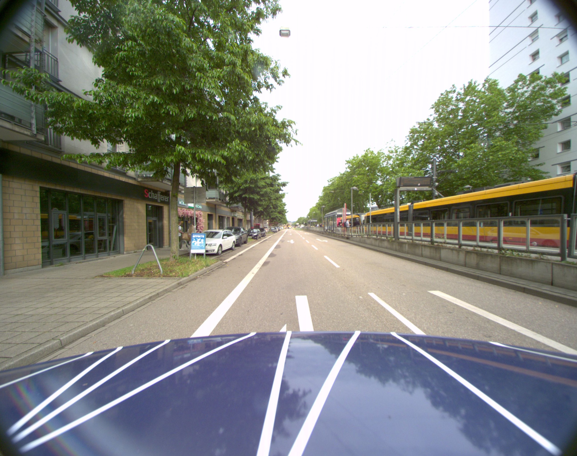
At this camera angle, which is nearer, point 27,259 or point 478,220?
point 27,259

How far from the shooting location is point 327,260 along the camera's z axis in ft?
32.1

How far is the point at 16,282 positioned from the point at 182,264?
4379 mm

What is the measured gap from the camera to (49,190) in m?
7.56

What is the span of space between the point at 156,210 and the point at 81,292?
1035 centimetres

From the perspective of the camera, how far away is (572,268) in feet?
13.5

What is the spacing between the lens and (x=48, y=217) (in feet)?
25.9

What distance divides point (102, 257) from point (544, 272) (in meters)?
15.8

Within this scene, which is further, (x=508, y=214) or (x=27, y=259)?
(x=508, y=214)

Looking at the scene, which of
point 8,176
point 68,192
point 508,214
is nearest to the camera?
point 8,176

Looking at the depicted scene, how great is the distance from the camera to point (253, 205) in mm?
22862

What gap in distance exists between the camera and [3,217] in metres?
6.34

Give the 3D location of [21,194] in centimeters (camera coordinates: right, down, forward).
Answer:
(-898, -118, 678)

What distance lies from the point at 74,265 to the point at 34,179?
3645mm

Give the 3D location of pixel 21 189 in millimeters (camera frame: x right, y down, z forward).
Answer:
(-8965, -1347, 6775)

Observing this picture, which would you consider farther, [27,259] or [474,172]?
[474,172]

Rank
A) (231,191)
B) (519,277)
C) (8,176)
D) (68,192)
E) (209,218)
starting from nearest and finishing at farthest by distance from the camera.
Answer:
(519,277) → (8,176) → (68,192) → (231,191) → (209,218)

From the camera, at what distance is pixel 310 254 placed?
12.0 metres

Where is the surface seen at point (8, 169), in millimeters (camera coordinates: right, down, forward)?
(-8874, -1912, 6388)

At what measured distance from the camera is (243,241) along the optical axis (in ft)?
58.6

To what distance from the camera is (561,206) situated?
8240 millimetres

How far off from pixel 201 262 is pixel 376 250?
9.16m

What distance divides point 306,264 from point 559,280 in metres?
6.87
